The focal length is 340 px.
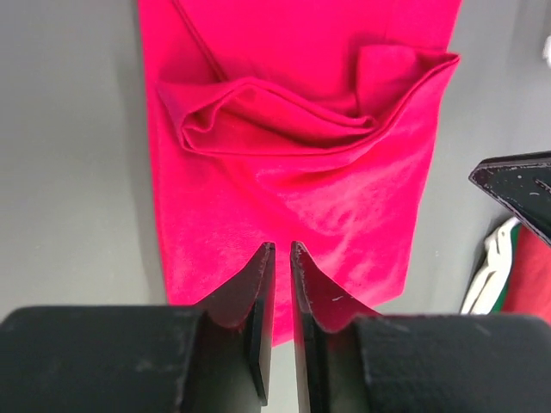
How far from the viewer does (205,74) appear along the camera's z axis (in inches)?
6.61

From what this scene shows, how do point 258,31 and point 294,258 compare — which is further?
point 258,31

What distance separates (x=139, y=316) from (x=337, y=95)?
0.197m

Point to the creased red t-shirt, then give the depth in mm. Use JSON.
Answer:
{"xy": [302, 181], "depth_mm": 210}

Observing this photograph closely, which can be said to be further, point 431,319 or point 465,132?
point 465,132

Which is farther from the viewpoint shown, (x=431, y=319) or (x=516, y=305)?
(x=516, y=305)

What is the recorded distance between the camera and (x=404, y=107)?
0.708ft

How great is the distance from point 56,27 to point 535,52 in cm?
39.9

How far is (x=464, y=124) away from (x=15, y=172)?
0.336 m

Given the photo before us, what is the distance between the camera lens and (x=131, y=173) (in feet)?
0.569

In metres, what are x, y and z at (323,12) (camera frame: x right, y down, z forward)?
(0.024, -0.109, 0.186)

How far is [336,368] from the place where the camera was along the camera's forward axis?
47 mm

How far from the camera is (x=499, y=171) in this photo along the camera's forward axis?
0.205 m

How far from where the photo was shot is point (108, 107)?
157 millimetres

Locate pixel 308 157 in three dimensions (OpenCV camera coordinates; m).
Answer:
(0.016, -0.029, 0.193)

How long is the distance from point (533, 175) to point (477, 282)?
304mm

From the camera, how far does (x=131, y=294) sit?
7.85 inches

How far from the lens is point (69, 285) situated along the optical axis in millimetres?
179
